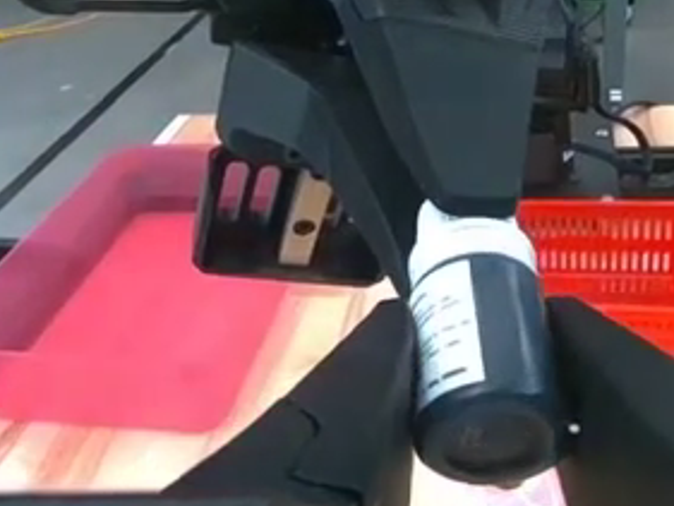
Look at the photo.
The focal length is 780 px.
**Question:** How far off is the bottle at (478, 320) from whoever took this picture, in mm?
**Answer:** It's roughly 95 mm from the lens.

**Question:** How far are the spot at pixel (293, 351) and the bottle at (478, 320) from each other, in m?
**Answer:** My estimate is 0.461 m.

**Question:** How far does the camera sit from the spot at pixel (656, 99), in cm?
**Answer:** Looks like 257.3 cm.

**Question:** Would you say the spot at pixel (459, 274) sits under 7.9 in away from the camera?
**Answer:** yes

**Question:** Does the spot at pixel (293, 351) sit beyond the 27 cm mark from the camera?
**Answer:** yes

